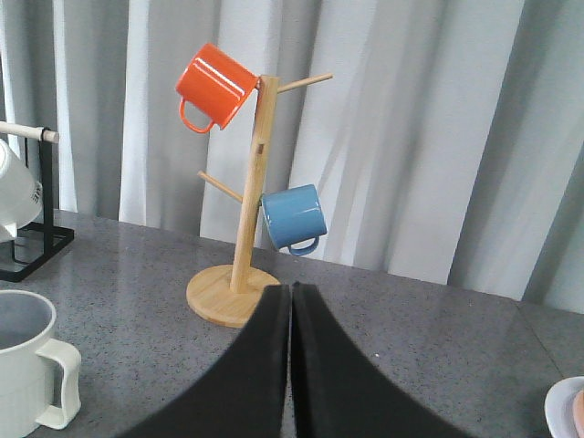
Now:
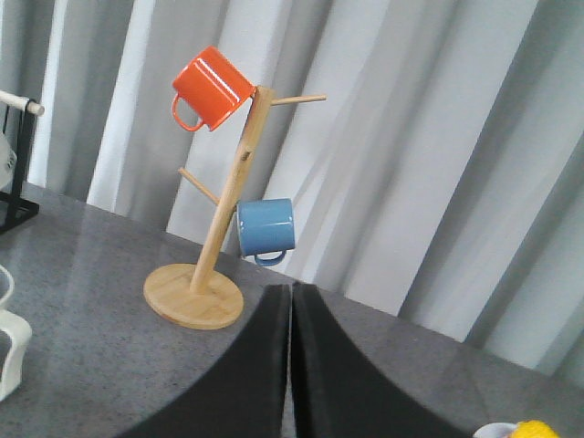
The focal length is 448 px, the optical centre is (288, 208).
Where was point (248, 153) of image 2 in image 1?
[262, 145]
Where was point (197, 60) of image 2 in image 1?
[196, 60]
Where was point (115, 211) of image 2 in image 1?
[147, 224]
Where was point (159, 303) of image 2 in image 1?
[203, 308]
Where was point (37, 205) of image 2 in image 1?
[72, 230]
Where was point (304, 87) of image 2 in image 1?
[310, 69]
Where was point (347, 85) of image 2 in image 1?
[354, 57]
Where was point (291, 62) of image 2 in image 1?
[294, 44]
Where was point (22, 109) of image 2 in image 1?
[38, 138]
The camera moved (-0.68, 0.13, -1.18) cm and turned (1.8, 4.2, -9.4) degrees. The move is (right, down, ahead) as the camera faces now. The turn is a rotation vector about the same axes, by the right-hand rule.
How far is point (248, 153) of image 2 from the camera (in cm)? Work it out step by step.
Match in image 1: (262, 145)
Lens distortion: small
Without the rotation = (262, 145) rotated by (-1.8, -4.2, 9.4) degrees = (239, 153)
Disparity in x = 239 - 248 = -9 px, too small to triangulate
Depth ≈ 52.4 cm
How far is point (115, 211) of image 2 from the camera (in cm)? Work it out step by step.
Match in image 1: (147, 224)
Lens distortion: small
Without the rotation = (147, 224) rotated by (-1.8, -4.2, 9.4) degrees = (108, 212)
Disparity in x = 108 - 115 = -7 px, too small to triangulate
Depth ≈ 73.7 cm
